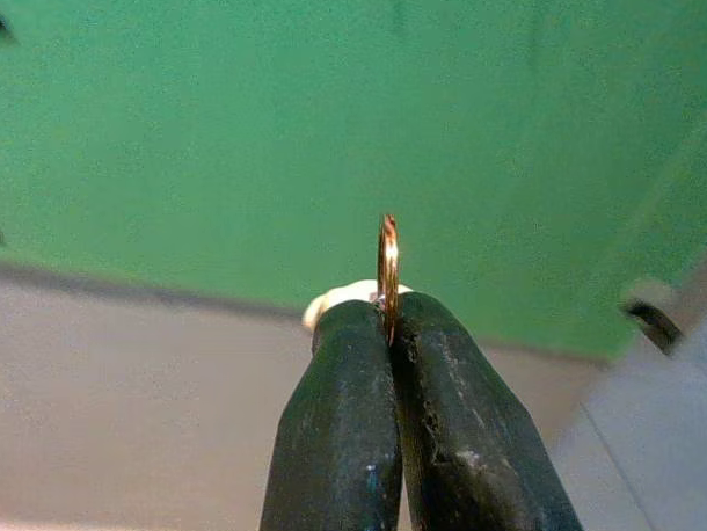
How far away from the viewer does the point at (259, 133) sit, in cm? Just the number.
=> 33.8
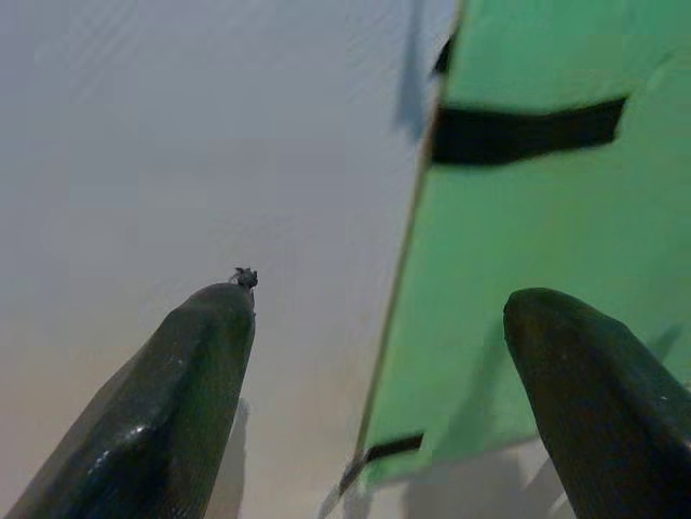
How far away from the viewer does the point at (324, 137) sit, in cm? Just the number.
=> 12.2
